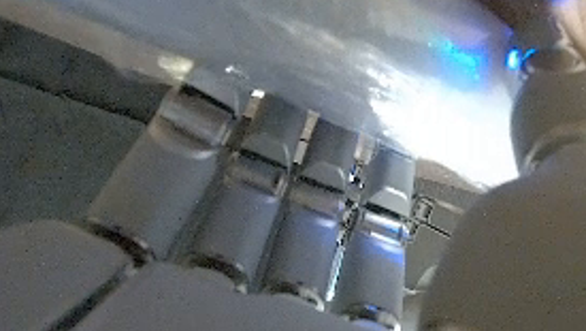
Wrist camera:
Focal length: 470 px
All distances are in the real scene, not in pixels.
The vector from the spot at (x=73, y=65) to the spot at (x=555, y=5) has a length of 0.724m.
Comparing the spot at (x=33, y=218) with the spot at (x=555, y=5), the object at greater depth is the spot at (x=33, y=218).
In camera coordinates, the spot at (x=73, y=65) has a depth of 0.741m.
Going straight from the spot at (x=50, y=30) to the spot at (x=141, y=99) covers 0.249m.
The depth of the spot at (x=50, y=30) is 0.576m.
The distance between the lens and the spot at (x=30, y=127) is 0.735m.
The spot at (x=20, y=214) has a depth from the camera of 0.763m.
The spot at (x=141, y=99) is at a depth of 0.821m.
